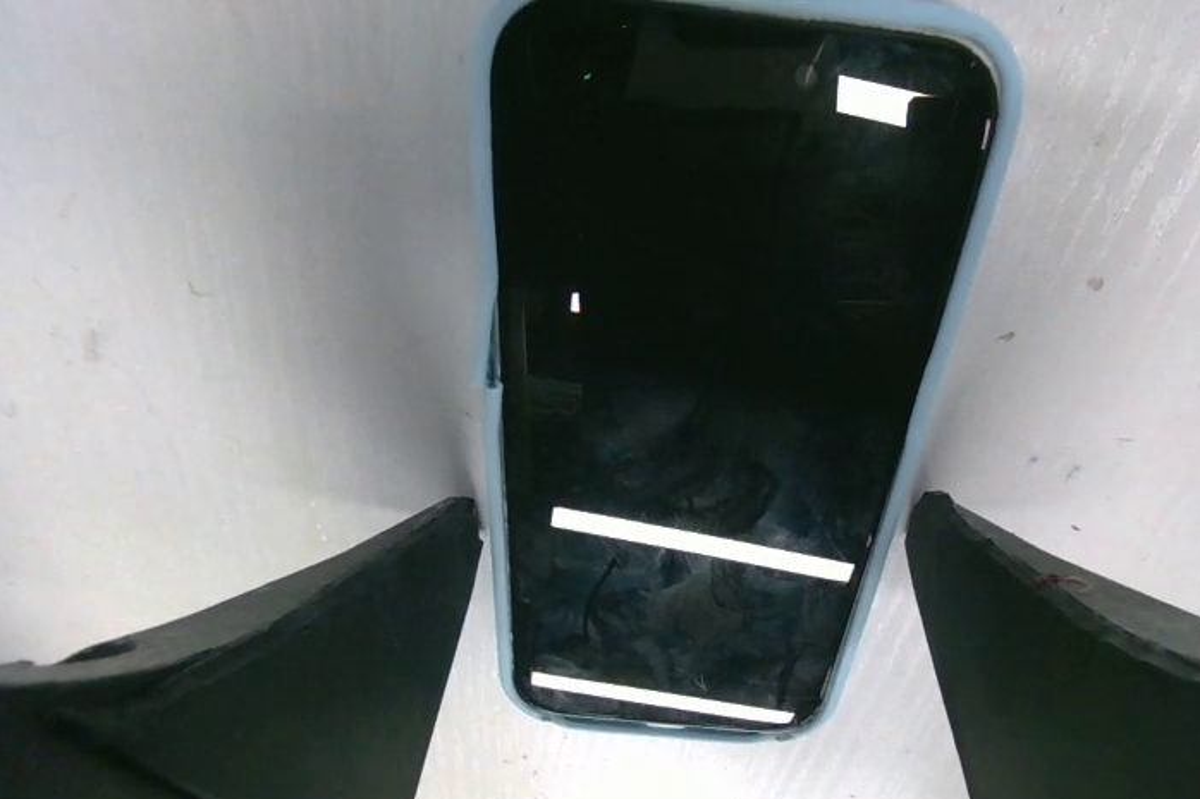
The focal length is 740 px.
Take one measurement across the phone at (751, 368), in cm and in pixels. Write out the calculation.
Real span ≈ 7.6 cm
Opposite edges: (485, 368), (941, 368)
Span in the image = 941 - 485 = 456 px
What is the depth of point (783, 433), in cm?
12.8
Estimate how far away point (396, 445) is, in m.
0.143
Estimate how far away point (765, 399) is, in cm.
12.5
